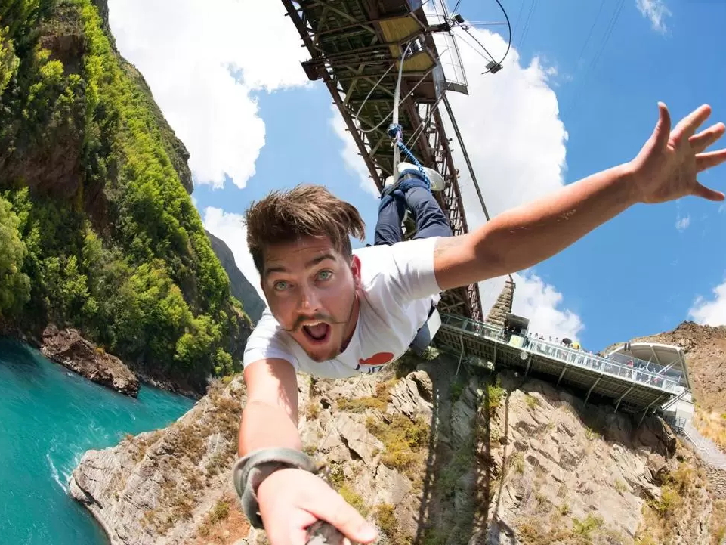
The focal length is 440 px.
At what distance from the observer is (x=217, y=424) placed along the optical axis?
12603mm

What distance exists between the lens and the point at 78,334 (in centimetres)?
3077

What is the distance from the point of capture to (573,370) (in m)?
12.6

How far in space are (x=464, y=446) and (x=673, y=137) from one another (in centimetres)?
1121

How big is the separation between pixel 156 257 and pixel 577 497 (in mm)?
45569

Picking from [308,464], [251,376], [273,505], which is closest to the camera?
[273,505]

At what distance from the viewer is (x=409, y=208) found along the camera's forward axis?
4019 millimetres

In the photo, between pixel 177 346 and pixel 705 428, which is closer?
pixel 705 428

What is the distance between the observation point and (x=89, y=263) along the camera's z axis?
3668cm

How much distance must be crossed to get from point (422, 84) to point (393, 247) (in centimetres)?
712

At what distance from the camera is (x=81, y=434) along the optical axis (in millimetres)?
18070

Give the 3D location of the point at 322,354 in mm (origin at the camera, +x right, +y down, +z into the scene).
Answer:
(-196, 393, 2081)

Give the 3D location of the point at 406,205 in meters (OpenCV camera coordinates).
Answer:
(0.41, -0.64, 4.20)

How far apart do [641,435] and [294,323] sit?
45.3 ft

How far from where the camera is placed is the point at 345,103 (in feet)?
28.8

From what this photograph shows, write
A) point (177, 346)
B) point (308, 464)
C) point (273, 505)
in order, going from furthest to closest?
point (177, 346)
point (308, 464)
point (273, 505)

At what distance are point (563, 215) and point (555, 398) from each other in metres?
12.9

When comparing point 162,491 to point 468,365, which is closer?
point 162,491

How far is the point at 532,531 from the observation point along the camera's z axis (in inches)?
380

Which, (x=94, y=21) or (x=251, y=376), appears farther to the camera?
(x=94, y=21)

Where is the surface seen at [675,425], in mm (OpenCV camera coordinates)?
(9187, 4486, 12984)

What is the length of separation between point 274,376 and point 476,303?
1397 cm

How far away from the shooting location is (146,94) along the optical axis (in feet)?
210
